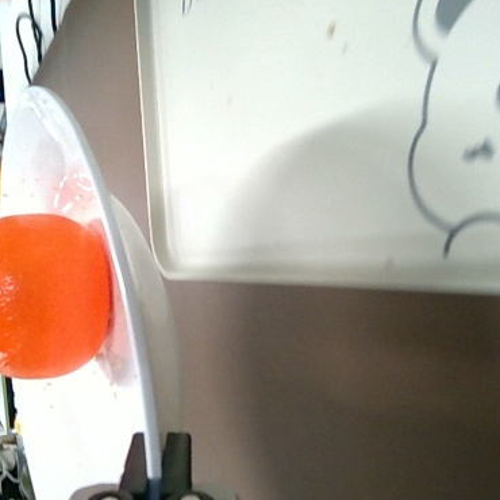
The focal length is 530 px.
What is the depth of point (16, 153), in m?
0.242
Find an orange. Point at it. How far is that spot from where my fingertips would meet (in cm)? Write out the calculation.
Where the fingertips would meet: at (164, 465), depth ≈ 16.4 cm
Orange: at (38, 273), depth ≈ 19.5 cm
Forward = object depth - fingertip depth = 19.5 - 16.4 = 3.1 cm
Right of the fingertips ≈ -4.9 cm
Down from the fingertips ≈ -6.0 cm
Straight-line distance = sqrt(forward^2 + right^2 + down^2) = sqrt(3.1^2 + (-4.9)^2 + (-6.0)^2) = 8.3 cm
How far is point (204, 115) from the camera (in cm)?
33.2
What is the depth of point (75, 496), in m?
0.136
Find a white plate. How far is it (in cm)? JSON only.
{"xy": [80, 418], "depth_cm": 26.6}
